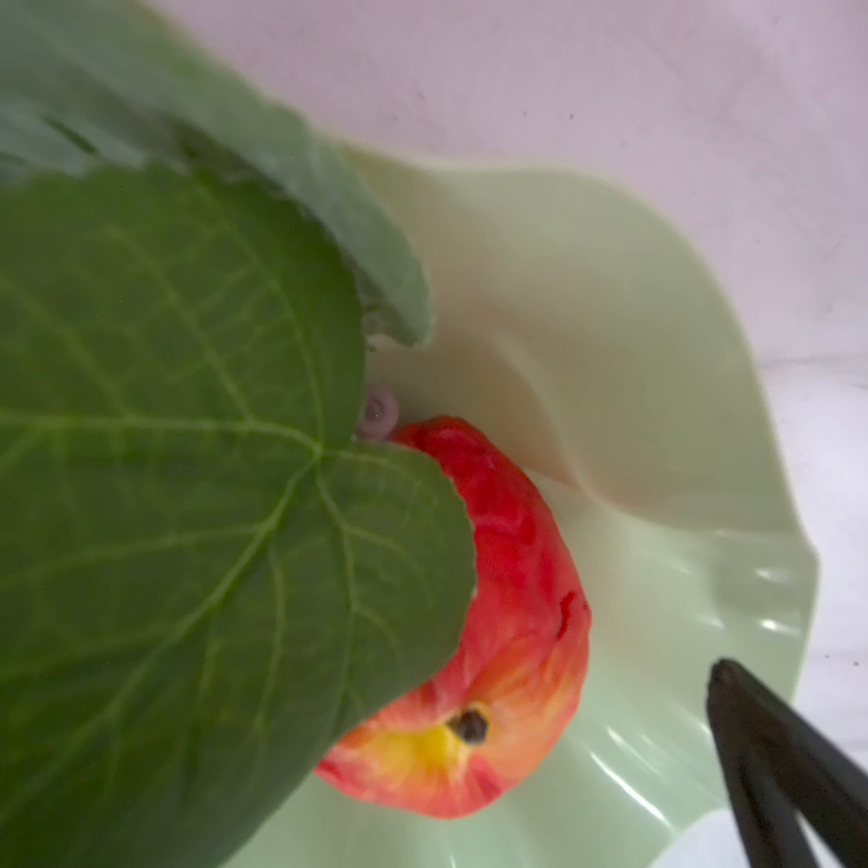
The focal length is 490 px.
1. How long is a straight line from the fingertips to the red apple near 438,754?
About 1.1 cm from the red apple near 438,754.
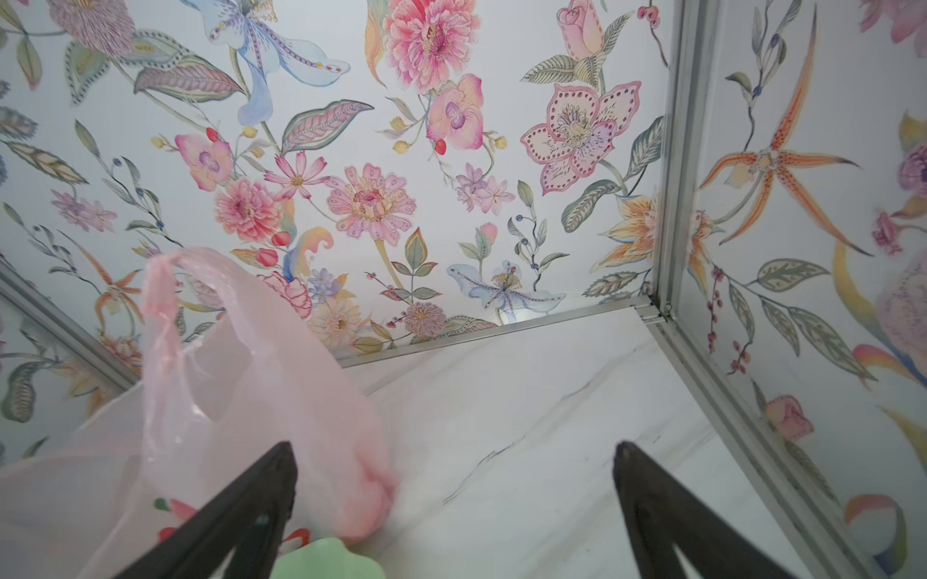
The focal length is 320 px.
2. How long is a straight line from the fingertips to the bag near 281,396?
About 24.4 cm from the bag near 281,396.
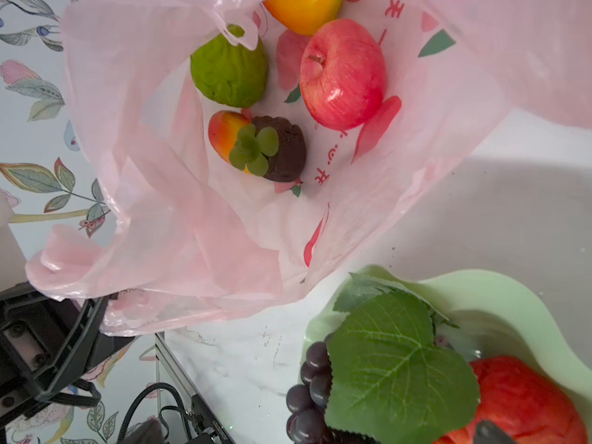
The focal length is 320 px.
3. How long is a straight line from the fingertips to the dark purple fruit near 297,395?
About 12.1 cm from the dark purple fruit near 297,395.
